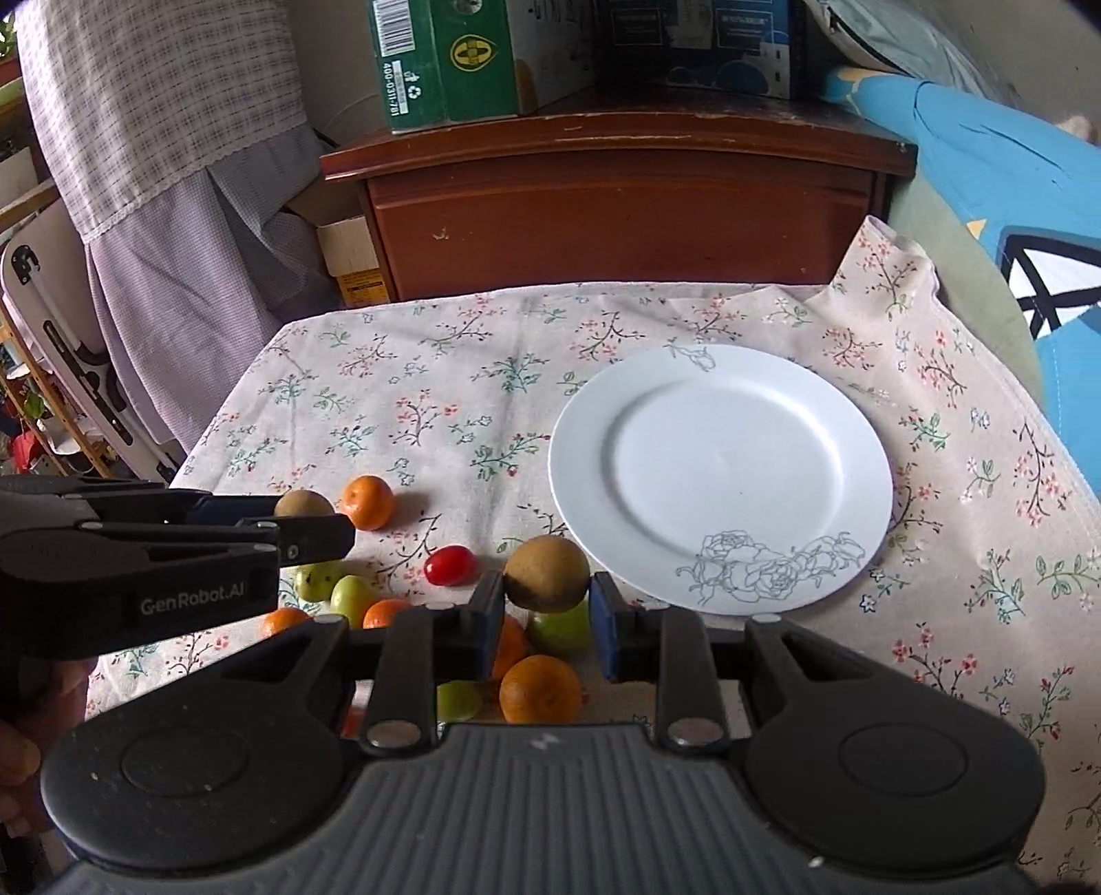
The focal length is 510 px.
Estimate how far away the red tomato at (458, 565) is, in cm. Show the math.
True span ≈ 2.8 cm
Edge pixels: (424, 565), (477, 565)
Apparent span = 477 − 424 = 53 px
Distance = focal length × true span / apparent span = 510 × 2.8 / 53 = 26.9 cm
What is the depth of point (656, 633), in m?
0.10
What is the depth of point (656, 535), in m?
0.26
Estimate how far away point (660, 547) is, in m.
0.25
